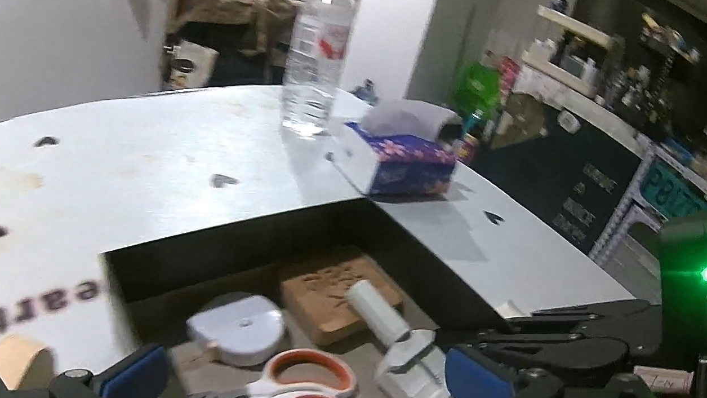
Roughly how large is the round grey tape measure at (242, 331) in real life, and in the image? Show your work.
True size ≈ 5.1 cm
Opposite edges: (215, 299), (266, 360)
Apparent size = √((266 - 215)² + (360 - 299)²) = 80 px
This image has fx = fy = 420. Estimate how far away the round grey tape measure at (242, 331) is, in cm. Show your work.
Distance from the camera = focal length × true size / apparent size = 420 × 5.1 / 80 = 26.8 cm
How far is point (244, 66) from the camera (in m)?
1.108
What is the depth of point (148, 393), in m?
0.116
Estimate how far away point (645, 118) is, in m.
1.011
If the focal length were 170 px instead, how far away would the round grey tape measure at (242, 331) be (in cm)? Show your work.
Distance from the camera = focal length × true size / apparent size = 170 × 5.1 / 80 = 10.8 cm
